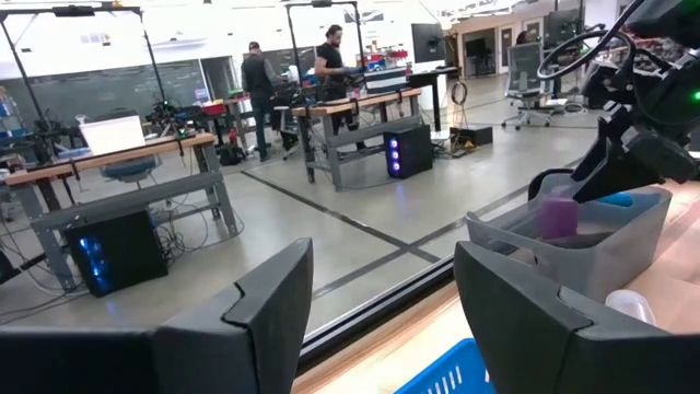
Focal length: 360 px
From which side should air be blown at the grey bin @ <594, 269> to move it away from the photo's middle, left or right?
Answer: left
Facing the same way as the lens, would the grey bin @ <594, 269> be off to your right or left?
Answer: right
